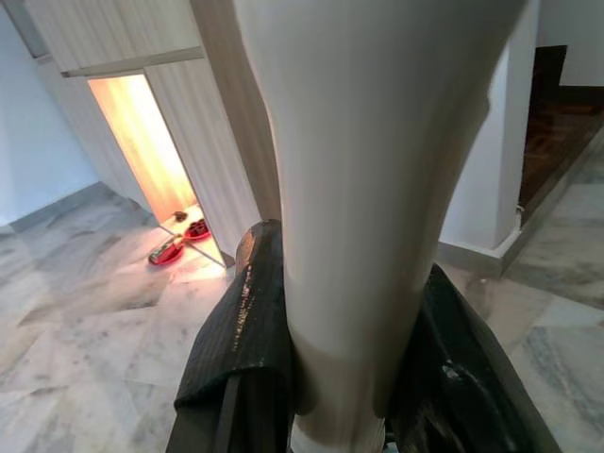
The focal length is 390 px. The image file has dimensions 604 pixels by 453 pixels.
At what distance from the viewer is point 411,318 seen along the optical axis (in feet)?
0.20

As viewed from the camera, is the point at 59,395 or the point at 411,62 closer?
the point at 411,62

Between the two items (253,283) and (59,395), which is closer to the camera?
(253,283)

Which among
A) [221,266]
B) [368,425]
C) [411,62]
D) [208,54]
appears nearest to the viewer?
[411,62]

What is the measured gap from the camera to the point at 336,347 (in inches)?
2.33

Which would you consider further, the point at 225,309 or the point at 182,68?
the point at 182,68

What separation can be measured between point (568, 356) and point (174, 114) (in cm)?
121.8

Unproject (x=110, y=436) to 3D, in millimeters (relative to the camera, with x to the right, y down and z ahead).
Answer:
(-507, 548, 986)

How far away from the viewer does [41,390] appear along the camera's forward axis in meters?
1.18

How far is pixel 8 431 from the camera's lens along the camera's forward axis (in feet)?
3.53

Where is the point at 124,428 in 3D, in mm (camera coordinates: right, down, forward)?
(-477, 534, 995)

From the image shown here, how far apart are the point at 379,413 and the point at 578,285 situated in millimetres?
1243

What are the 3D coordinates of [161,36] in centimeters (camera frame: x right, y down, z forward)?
(-36.0, -47.8, 95.0)

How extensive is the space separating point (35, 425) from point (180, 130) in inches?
36.94

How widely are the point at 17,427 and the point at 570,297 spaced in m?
1.59

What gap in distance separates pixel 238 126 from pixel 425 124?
940 mm

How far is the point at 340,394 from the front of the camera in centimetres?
6.5

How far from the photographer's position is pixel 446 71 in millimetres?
52

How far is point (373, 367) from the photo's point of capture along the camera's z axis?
61mm

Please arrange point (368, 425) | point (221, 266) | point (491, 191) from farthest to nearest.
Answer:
1. point (221, 266)
2. point (491, 191)
3. point (368, 425)

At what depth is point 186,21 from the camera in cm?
84.5

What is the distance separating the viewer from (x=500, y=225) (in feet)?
3.53

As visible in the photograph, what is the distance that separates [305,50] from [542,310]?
1179 mm
